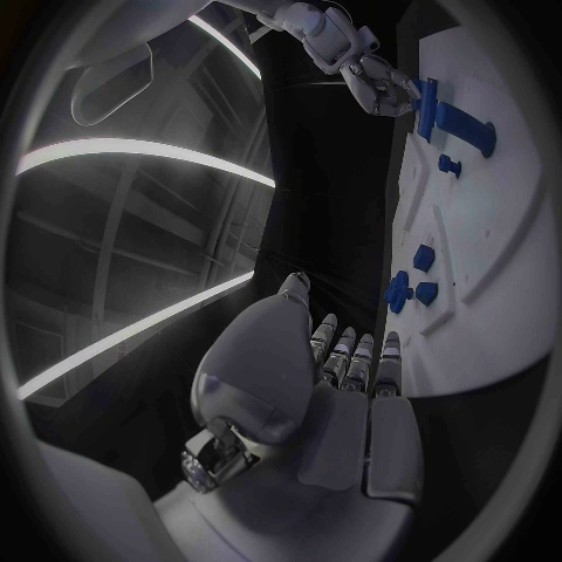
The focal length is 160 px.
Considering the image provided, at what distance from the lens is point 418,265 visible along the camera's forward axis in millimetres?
118
